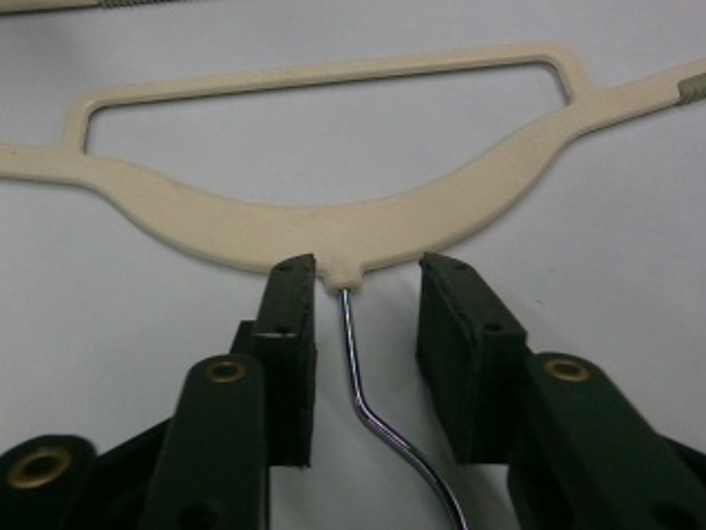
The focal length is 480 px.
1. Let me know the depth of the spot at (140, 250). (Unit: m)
roughly 0.121m
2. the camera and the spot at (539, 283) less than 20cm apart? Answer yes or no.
yes
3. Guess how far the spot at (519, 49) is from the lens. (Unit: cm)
roughly 15.0cm
